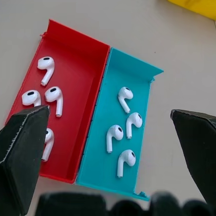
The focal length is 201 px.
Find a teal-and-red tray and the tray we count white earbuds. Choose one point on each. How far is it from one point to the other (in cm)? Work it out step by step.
Teal-and-red tray: at (101, 75), depth ≈ 21.1 cm
Tray we count white earbuds: at (113, 165), depth ≈ 21.2 cm
Offset in the image plane ≈ 9.6 cm
Depth offset = 21.2 − 21.1 = 0.1 cm
Total distance = √(offset in the image plane² + depth offset²) = √(9.6² + 0.1²) = 9.6 cm
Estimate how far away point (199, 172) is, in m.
0.080
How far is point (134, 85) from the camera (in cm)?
25.4
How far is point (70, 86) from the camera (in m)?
0.220
